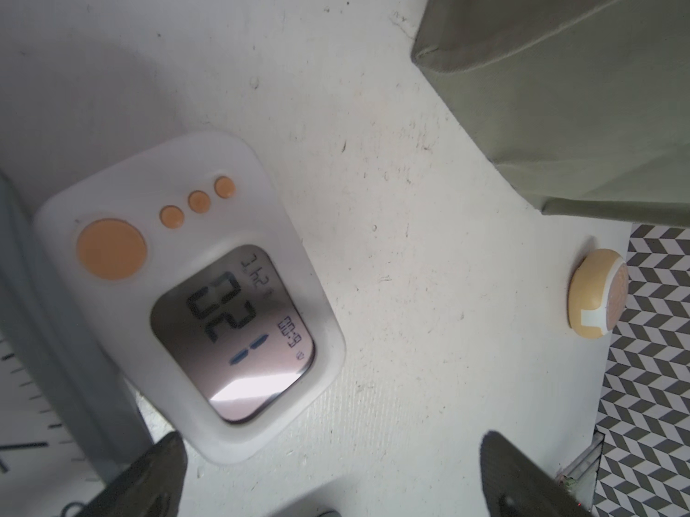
**Question:** Is the white digital alarm clock at 171,238 to your left, gripper-wise?
(1) No
(2) Yes
**Answer:** 2

**Question:** How far should I advance the hand so its fingertips are level with the white digital alarm clock at 171,238?
(1) 2.5 cm
(2) 4.3 cm
(3) 1.4 cm
(4) 7.4 cm
**Answer:** 1

